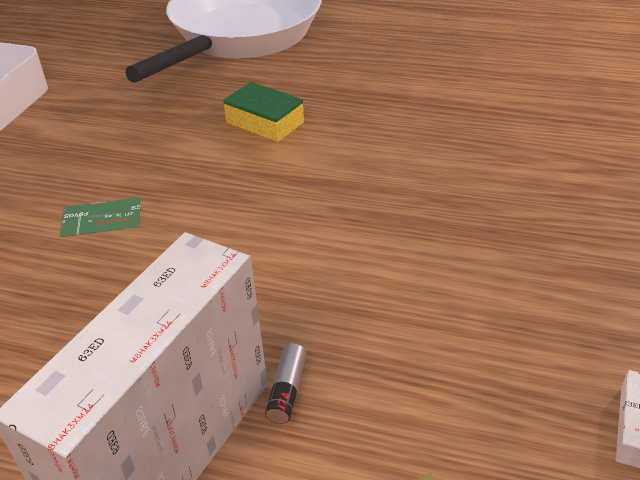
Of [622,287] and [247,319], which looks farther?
[622,287]

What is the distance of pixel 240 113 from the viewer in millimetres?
942

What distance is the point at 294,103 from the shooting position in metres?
0.935

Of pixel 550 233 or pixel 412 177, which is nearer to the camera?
pixel 550 233

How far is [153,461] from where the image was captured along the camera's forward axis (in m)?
0.510

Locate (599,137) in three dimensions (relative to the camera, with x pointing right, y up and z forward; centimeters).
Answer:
(34.4, 12.6, 91.5)

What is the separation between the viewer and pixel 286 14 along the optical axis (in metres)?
1.211

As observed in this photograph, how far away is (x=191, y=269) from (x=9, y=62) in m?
0.691

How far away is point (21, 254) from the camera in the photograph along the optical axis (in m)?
0.788

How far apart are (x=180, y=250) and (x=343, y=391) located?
193 mm

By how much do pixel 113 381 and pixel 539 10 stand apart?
39.00 inches

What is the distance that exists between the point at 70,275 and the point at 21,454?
0.323 meters

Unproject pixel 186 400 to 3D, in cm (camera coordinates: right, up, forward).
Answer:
(-9.4, -11.3, 52.5)

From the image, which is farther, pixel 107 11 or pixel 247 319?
pixel 107 11

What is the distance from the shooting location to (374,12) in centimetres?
121.4

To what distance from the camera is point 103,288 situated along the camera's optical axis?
2.441ft

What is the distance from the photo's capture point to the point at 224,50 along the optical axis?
3.591 feet

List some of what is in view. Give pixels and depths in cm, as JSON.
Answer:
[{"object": "sponge", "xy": [264, 111], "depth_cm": 92.3}, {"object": "card", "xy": [100, 217], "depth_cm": 83.0}]
